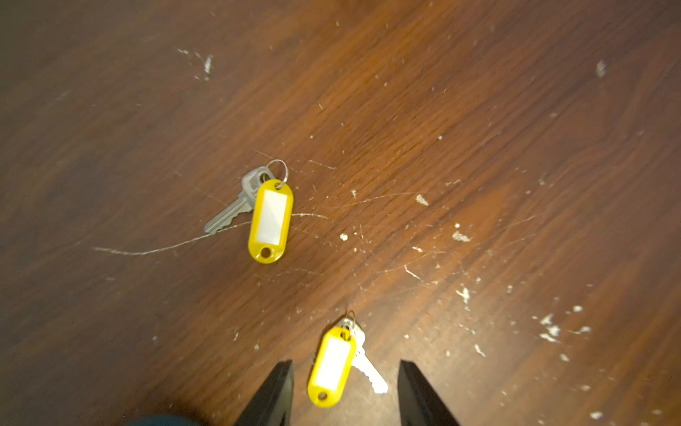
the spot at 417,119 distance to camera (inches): 6.2
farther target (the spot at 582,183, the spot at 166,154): spot at 582,183
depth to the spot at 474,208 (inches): 6.3
